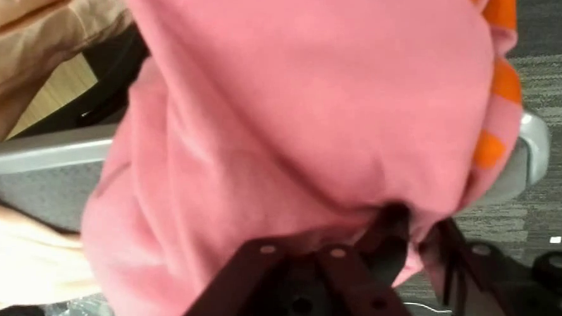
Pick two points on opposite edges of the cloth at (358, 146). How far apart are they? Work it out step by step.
Real span ~ 12.7 cm
Endpoints: (112, 146), (513, 146)
Apparent span = 513 - 112 = 401 px
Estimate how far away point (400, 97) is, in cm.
13.1
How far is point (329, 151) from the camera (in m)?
0.136
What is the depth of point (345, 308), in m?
0.098
